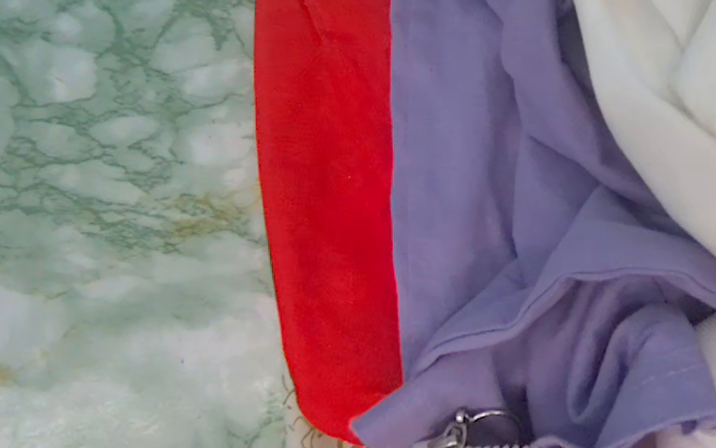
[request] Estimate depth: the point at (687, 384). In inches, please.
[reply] 6 in
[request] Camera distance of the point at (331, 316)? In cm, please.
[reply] 24 cm
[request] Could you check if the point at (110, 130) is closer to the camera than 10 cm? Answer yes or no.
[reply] no
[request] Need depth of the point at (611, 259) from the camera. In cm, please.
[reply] 17 cm
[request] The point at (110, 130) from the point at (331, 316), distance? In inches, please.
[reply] 5 in
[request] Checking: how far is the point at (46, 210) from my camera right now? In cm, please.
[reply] 29 cm
